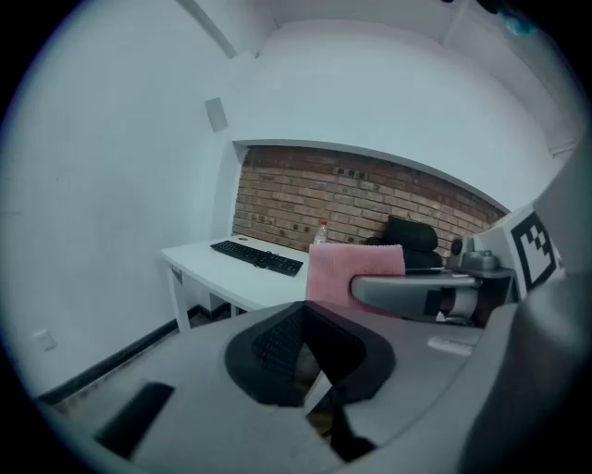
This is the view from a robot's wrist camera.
Tell me the distance from the viewpoint to the surface at (305, 279). Answer in cm. Leave out the unit. 53.9
Now determine: the keyboard at (258, 256) or the cloth at (350, 266), which is farther from the camera? keyboard
The surface at (373, 152) — depth? Answer in cm. Leave out the unit. 66.1
How far into the scene is the surface at (195, 219), counting from the camera? Answer in cm. Leave out the unit. 85.6
The surface at (277, 113) vs the surface at (354, 303): is the first one nearer the camera? No
Estimate the camera's range to the surface at (376, 190). Answer in cm. Leave out the unit. 78.7
What's the range from the camera to the surface at (362, 118)? Answer in cm. Leave out the unit. 60.8
Estimate, in the real 3D scene, the distance from the cloth at (350, 266) to the surface at (277, 113). Answer in cm. Leave out the unit. 101.5
